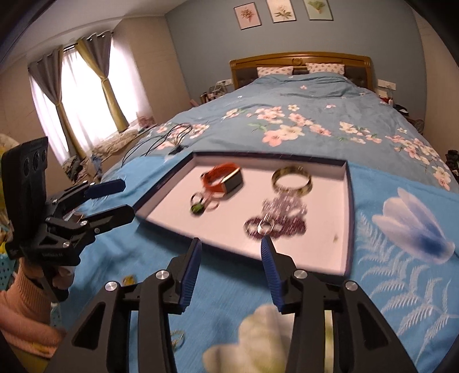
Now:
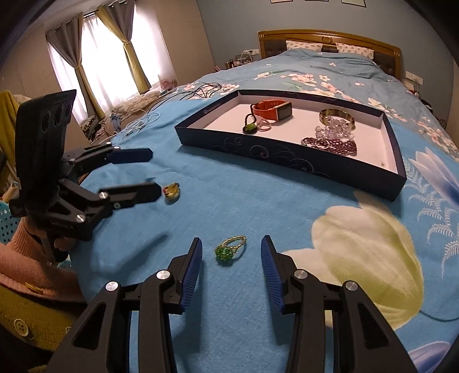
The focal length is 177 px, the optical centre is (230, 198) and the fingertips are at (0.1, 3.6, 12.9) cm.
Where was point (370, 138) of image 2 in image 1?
[329, 198]
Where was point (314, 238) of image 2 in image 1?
[241, 335]
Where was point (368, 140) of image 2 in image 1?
[325, 202]
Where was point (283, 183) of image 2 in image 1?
[218, 280]
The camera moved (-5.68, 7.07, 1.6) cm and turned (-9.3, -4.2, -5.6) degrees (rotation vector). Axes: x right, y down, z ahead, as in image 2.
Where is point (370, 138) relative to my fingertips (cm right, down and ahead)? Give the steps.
In image 1: (329, 198)
Lens distortion: too large to triangulate
Depth by eye ≈ 18.7 cm
Right of the camera ≈ 20.7 cm
Down from the camera ≈ -8.8 cm
From the fingertips = (right, down, depth) − fingertips = (20.7, -8.8, 18.7) − (0.1, 3.6, 12.9) = (20.6, -12.4, 5.8) cm
Between the fingers? no
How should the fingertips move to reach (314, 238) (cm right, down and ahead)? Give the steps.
In image 1: (241, 335)
Lens distortion: too large to triangulate
Depth by eye ≈ 12.3 cm
Right of the camera ≈ 6.5 cm
Down from the camera ≈ 3.1 cm
From the fingertips = (right, down, depth) − fingertips = (6.5, 3.1, 12.3) − (0.1, 3.6, 12.9) = (6.4, -0.5, -0.6) cm
Between the fingers? no
